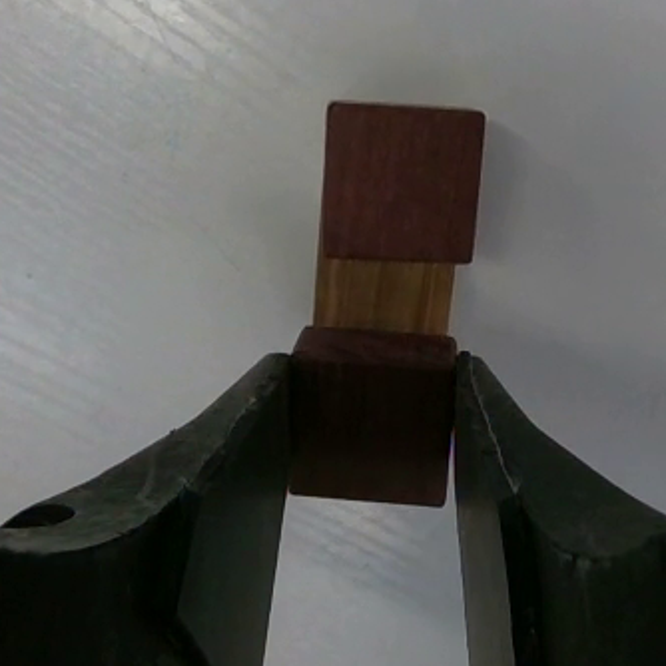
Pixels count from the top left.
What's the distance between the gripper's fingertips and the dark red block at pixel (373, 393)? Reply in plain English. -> approx 0.9 centimetres
